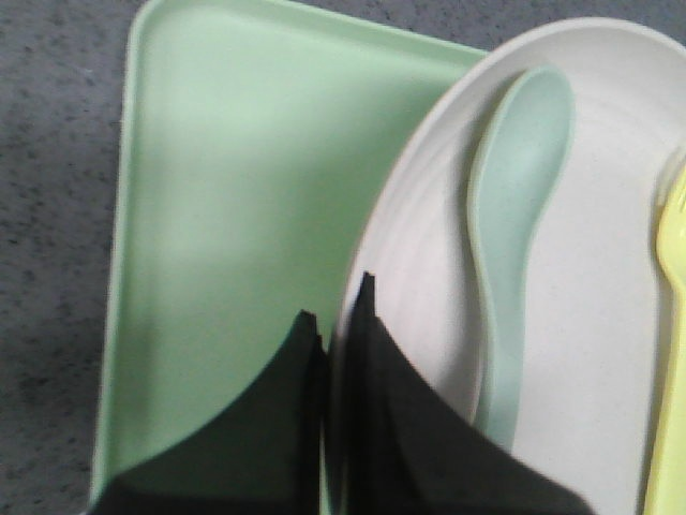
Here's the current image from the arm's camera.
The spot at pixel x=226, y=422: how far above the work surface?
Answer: 12.7 centimeters.
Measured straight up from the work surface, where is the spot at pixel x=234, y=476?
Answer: 14.0 centimeters.
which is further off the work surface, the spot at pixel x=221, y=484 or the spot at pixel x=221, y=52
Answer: The spot at pixel x=221, y=484.
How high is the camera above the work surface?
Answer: 20.2 centimeters.
